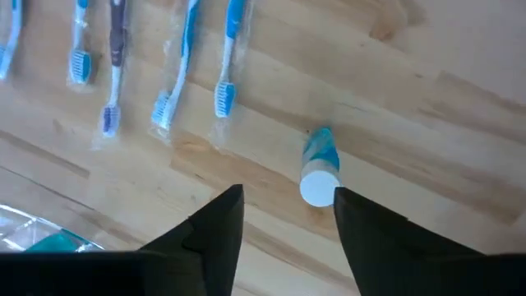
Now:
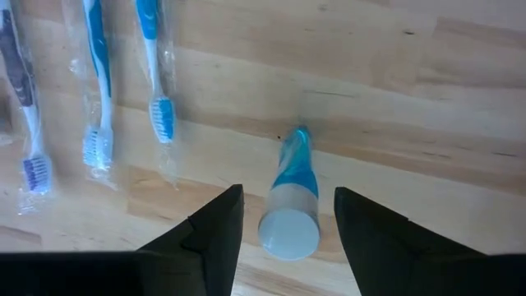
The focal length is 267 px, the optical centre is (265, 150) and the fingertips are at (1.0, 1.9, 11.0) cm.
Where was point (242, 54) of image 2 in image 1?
[295, 64]
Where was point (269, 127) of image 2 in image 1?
[301, 122]
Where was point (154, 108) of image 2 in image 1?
[220, 90]
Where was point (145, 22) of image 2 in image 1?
[230, 25]
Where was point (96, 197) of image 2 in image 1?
[149, 149]
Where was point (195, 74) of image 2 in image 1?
[256, 71]
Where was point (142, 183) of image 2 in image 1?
[188, 146]
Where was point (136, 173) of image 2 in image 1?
[188, 136]
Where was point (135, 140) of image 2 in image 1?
[193, 110]
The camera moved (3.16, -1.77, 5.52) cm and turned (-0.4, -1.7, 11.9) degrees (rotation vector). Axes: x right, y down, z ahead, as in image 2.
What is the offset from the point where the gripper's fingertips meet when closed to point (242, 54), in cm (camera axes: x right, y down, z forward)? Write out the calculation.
In image 1: (295, 64)
Lens distortion: small
With the camera's turn undone = (295, 64) rotated by (0.4, 1.7, -11.9) degrees = (284, 57)
Shift in x = 284 - 242 = 42 px
Pixels from centre = 284 - 265 = 19 px
Depth = (focal length * move right - pixels from centre * move ahead) / shift = (267 * 3.16 - 19 * 5.52) / 42 = (843.72 - 104.88) / 42 = 738.84 / 42 = 17.6 cm
Right of the camera = (x - centre x) * depth / focal length = (242 - 265) * 17.6 / 267 = -1.5 cm
Down from the camera = (y - centre y) * depth / focal length = (54 - 150) * 17.6 / 267 = -6.3 cm
From the fingertips = (right, down, depth) - fingertips = (-1.5, -6.3, 17.6) - (1.0, 1.9, 11.0) = (-2.5, -8.2, 6.6) cm
Between the fingers? no
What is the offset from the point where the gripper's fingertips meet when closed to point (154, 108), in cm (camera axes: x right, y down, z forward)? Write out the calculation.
In image 1: (220, 90)
Lens distortion: small
With the camera's turn undone = (220, 90) rotated by (0.4, 1.7, -11.9) degrees = (216, 98)
Shift in x = 216 - 154 = 62 px
Pixels from centre = 216 - 265 = -49 px
Depth = (focal length * move right - pixels from centre * move ahead) / shift = (267 * 3.16 - (-49) * 5.52) / 62 = (843.72 - (-270.48)) / 62 = 1114.2 / 62 = 18.0 cm
Right of the camera = (x - centre x) * depth / focal length = (154 - 265) * 18.0 / 267 = -7.5 cm
Down from the camera = (y - centre y) * depth / focal length = (108 - 150) * 18.0 / 267 = -2.8 cm
From the fingertips = (right, down, depth) - fingertips = (-7.5, -2.8, 18.0) - (1.0, 1.9, 11.0) = (-8.5, -4.7, 7.0) cm
Between the fingers? no
